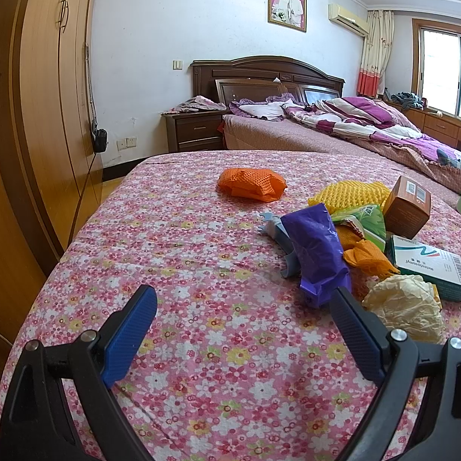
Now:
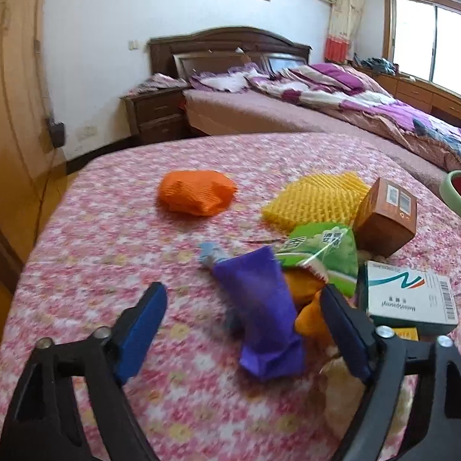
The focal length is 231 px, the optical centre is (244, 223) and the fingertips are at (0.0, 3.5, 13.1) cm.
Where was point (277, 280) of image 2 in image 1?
[329, 226]
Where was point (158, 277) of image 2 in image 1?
[223, 237]
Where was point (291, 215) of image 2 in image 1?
[332, 203]
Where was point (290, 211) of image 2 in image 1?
[331, 200]
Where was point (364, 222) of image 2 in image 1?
[389, 207]
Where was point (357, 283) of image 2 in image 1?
[385, 249]
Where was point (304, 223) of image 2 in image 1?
[342, 208]
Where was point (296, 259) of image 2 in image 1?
[340, 218]
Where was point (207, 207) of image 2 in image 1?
[265, 192]
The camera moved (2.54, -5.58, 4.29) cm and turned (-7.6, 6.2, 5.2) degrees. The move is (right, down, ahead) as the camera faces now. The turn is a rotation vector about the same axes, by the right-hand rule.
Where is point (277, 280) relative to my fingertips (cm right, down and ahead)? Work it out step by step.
Same point in image 1: (329, 226)
Lens distortion: small
Corrected for the turn = (329, 226) rotated by (7.6, -6.2, -5.2) degrees = (301, 189)
Disparity in y = 189 - 280 = -91 px
Pixels from centre = 189 - 223 = -34 px
Depth = (focal length * move down - pixels from centre * move ahead) / disparity = (231 * (-5.58) - (-34) * 4.29) / (-91) = (-1288.98 - (-145.86)) / (-91) = -1143.12 / (-91) = 12.6 cm
Right of the camera = (x - centre x) * depth / focal length = (277 - 244) * 12.6 / 231 = 1.8 cm
Down from the camera = (y - centre y) * depth / focal length = (280 - 223) * 12.6 / 231 = 3.1 cm
From the fingertips = (right, down, depth) - fingertips = (1.8, 3.1, 12.6) - (0.0, 3.5, 13.1) = (1.8, -0.4, -0.5) cm
Would the fingertips close on that exact spot? yes
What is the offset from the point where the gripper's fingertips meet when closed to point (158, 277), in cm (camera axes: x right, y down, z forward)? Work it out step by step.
Same point in image 1: (223, 237)
Lens distortion: small
Corrected for the turn = (223, 237) rotated by (7.6, -6.2, -5.2) degrees = (197, 209)
Disparity in y = 209 - 277 = -68 px
Pixels from centre = 209 - 223 = -14 px
Depth = (focal length * move down - pixels from centre * move ahead) / disparity = (231 * (-5.58) - (-14) * 4.29) / (-68) = (-1288.98 - (-60.06)) / (-68) = -1228.92 / (-68) = 18.1 cm
Right of the camera ~ -7.2 cm
Down from the camera ~ 4.5 cm
From the fingertips = (right, down, depth) - fingertips = (-7.2, 4.5, 18.1) - (0.0, 3.5, 13.1) = (-7.2, 1.0, 5.0) cm
Would the fingertips close on that exact spot? no
